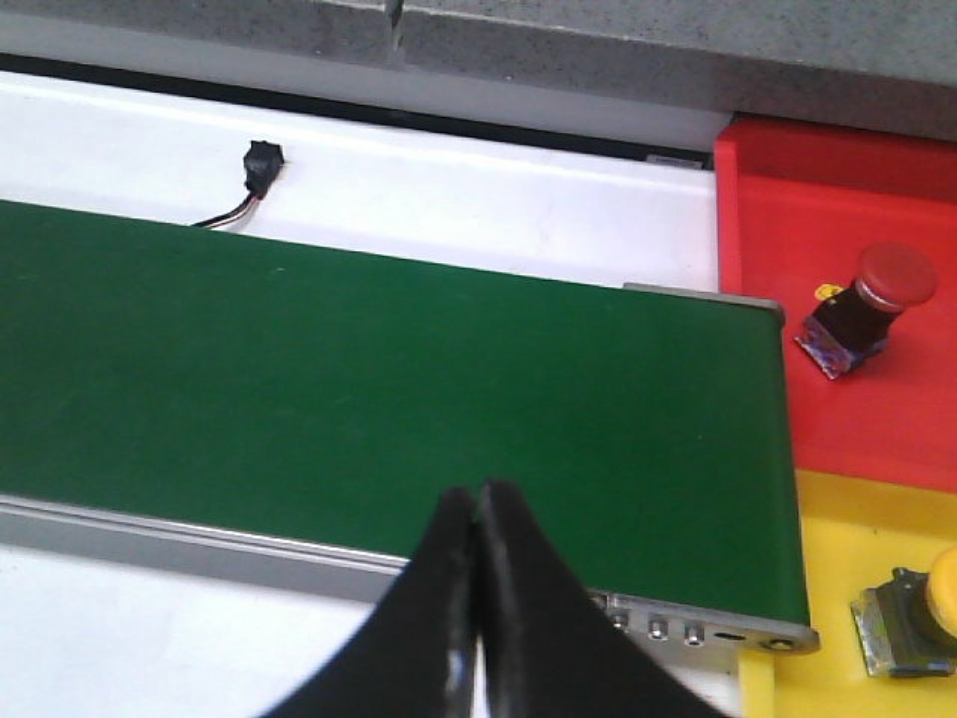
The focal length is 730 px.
Is the yellow tray at (865, 527) beyond a 51 cm straight-line reach from the fingertips of the gripper? No.
If you start at the yellow tray at (865, 527) and move toward the red cap at (899, 275) in the picture, do you go down or up? Up.
Should the red cap at (899, 275) be moved right or left so that it lands in the horizontal middle of the photo? Left.
